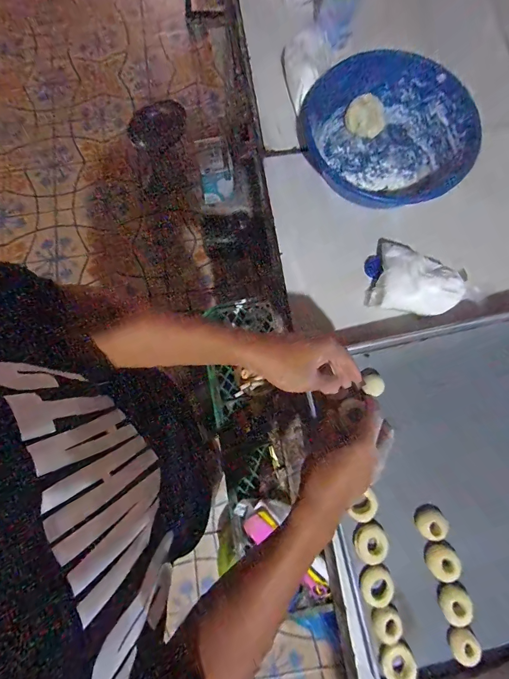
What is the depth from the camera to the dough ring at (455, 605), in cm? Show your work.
Opposite edges: (444, 583), (464, 626)
Physical size parallel to the image plane ~ 6.3 cm
Size in pixels = sqrt((464 - 444)**2 + (626 - 583)**2) = 47 px
Focal length ~ 340 px
Depth = focal length * physical size / size in pixels = 340 * 6.3 / 47 = 45.6 cm
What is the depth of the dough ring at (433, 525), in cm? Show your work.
Opposite edges: (431, 504), (431, 541)
Physical size parallel to the image plane ~ 5.1 cm
Size in pixels = 541 - 504 = 37 px
Depth = focal length * physical size / size in pixels = 340 * 5.1 / 37 = 46.9 cm
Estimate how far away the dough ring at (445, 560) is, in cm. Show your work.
Opposite edges: (444, 542), (444, 582)
Physical size parallel to the image plane ~ 5.5 cm
Size in pixels = 582 - 542 = 40 px
Depth = focal length * physical size / size in pixels = 340 * 5.5 / 40 = 46.8 cm
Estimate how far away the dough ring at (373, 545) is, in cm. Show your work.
Opposite edges: (371, 521), (371, 565)
Physical size parallel to the image plane ~ 5.9 cm
Size in pixels = 565 - 521 = 44 px
Depth = focal length * physical size / size in pixels = 340 * 5.9 / 44 = 45.6 cm
